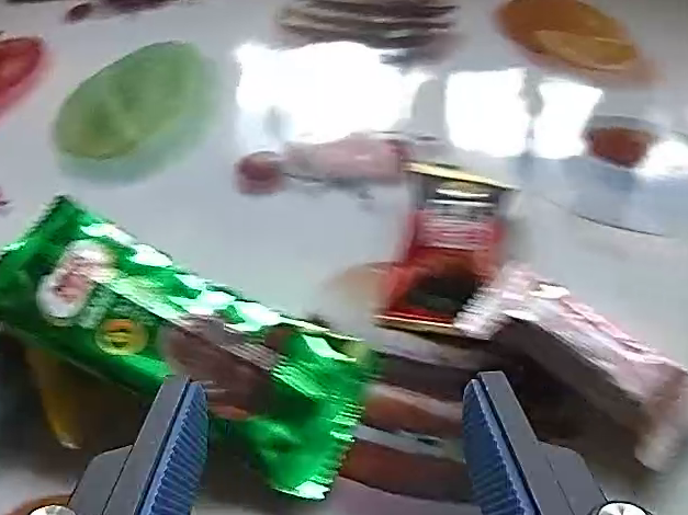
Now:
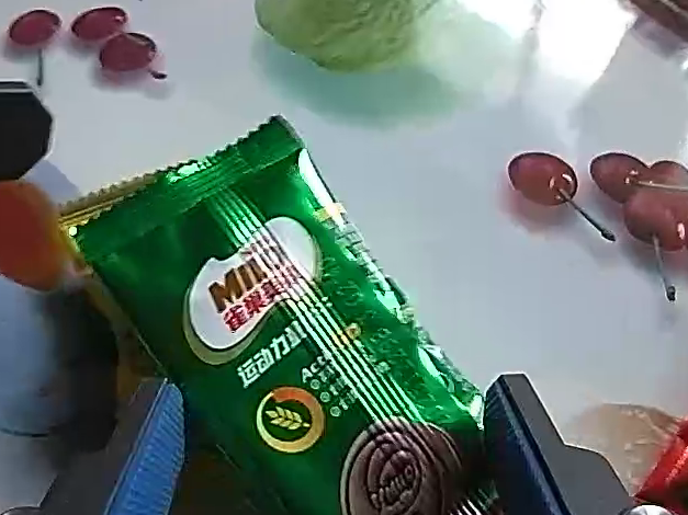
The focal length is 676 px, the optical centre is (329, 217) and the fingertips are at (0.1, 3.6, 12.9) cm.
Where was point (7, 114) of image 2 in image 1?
out of view
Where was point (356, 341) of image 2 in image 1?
[143, 285]
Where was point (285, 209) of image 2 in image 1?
[79, 236]
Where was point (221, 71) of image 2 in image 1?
[42, 186]
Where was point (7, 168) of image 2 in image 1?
out of view
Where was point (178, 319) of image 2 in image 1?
[36, 311]
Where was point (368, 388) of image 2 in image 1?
[159, 305]
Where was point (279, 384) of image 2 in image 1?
[105, 320]
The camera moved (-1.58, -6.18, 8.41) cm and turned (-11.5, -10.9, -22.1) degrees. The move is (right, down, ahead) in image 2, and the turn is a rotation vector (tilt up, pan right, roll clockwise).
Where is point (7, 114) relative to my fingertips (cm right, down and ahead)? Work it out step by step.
Match in image 1: out of view, so can't triangulate
Depth ≈ 11.2 cm
Right of the camera ≈ -5.9 cm
Down from the camera ≈ -1.9 cm
From the fingertips = (right, down, depth) − fingertips = (-5.9, -1.9, 11.2) − (0.1, 3.6, 12.9) = (-6.0, -5.5, -1.7) cm
If I closed now, would that point be between the fingertips? no
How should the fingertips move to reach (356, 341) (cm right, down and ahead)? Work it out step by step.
Match in image 1: (143, 285)
Lens distortion: small
Corrected for the turn = (143, 285) rotated by (11.5, 10.9, 22.1) degrees = (286, 103)
Parallax in y = 103 − 341 = -238 px
Pixels from centre = 103 − 217 = -114 px
Depth = (focal length × move down − pixels from centre × move ahead) / parallax = (676 × (-6.18) − (-114) × 8.41) / (-238) = (-4177.68 − (-958.74)) / (-238) = -3218.94 / (-238) = 13.5 cm
Right of the camera = (x − centre x) × depth / focal length = (356 − 329) × 13.5 / 676 = 0.5 cm
Down from the camera = (y − centre y) × depth / focal length = (341 − 217) × 13.5 / 676 = 2.5 cm
From the fingertips = (right, down, depth) − fingertips = (0.5, 2.5, 13.5) − (0.1, 3.6, 12.9) = (0.4, -1.1, 0.6) cm
If I closed now, would that point be between the fingertips? maybe
